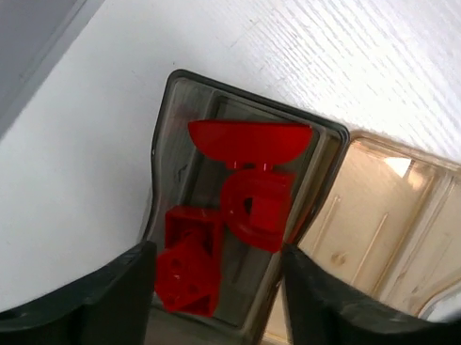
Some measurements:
side shift to align with the container located at 165,121	Left: 0.9 inches.
the container located at 165,121 along-axis distance ahead of gripper	2.0 inches.
